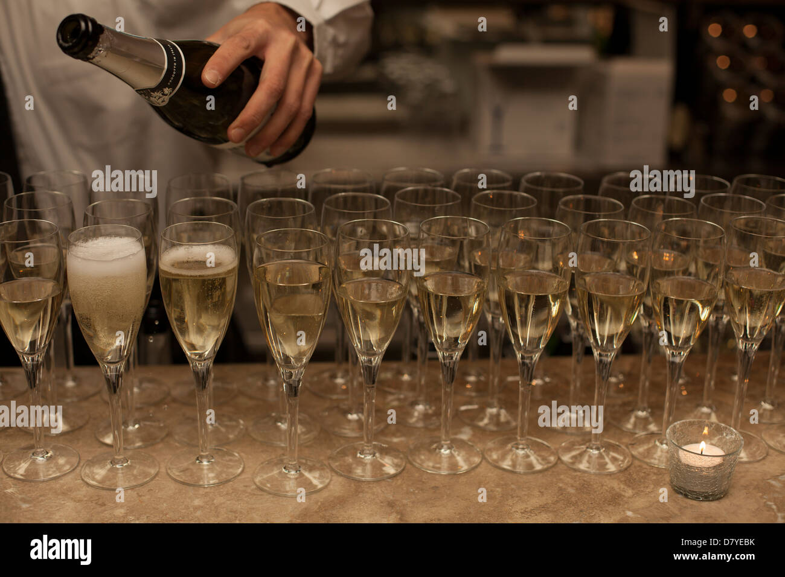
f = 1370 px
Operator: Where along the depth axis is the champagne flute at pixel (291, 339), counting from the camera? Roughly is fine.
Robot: approximately 105 centimeters
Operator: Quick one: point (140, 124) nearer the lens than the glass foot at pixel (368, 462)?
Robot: no
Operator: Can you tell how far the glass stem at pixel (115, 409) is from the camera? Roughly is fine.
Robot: approximately 110 centimeters
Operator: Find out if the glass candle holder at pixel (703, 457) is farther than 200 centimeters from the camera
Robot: no
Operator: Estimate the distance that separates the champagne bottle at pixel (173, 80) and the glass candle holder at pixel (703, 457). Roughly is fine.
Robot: approximately 56 centimeters
